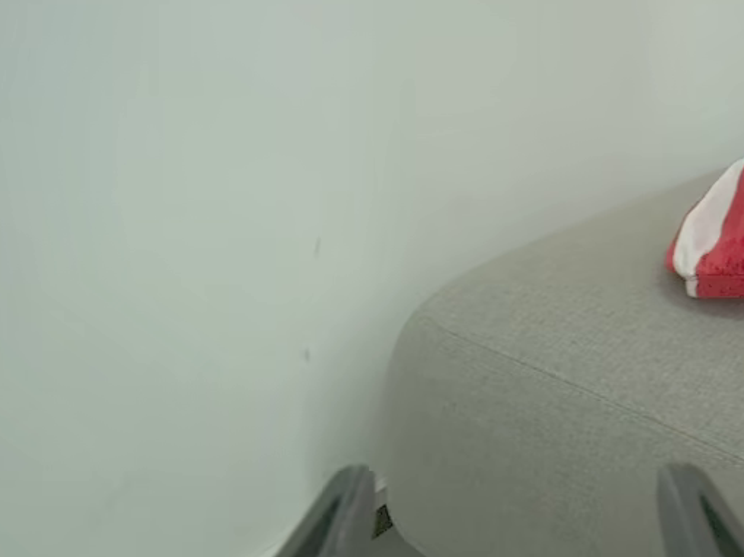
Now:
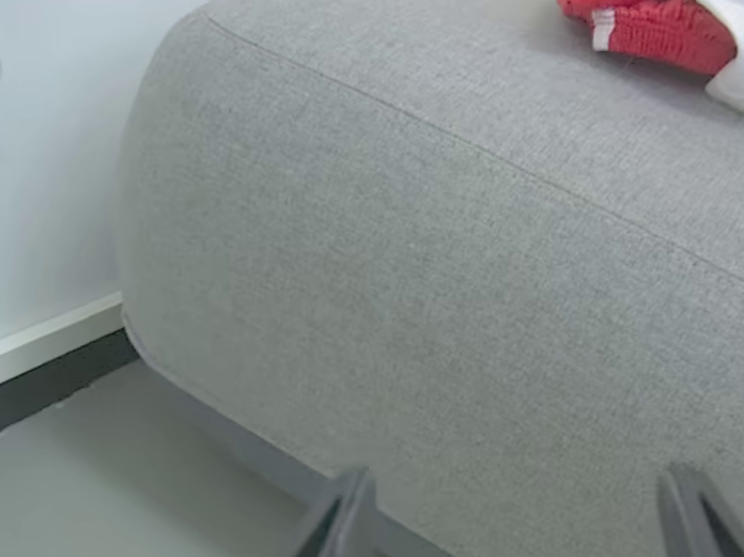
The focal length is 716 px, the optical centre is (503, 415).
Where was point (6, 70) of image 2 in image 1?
[311, 357]
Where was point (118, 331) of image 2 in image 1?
[385, 505]
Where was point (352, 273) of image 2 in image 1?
[522, 484]
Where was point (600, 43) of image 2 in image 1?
[691, 291]
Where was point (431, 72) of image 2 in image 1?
[566, 341]
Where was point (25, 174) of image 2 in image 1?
[324, 415]
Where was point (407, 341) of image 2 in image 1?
[562, 530]
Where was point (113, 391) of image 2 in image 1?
[383, 549]
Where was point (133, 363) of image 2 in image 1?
[396, 526]
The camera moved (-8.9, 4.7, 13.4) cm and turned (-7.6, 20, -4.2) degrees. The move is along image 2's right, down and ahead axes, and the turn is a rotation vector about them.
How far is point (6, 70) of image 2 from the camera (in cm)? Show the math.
In image 1: (311, 357)
Lens distortion: too large to triangulate
Estimated depth ≈ 39.8 cm
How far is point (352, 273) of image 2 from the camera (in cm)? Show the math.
In image 1: (522, 484)
Lens distortion: small
With the camera's turn undone = (522, 484) rotated by (7.6, -20, 4.2) degrees = (262, 381)
Shift in y = 381 - 273 = 108 px
Pixels from centre = 381 - 415 = -34 px
Depth = (focal length · move down - pixels from centre · move ahead) / shift = (716 · 4.7 - (-34) · 13.4) / 108 = (3365.2 - (-455.6)) / 108 = 3820.8 / 108 = 35.4 cm
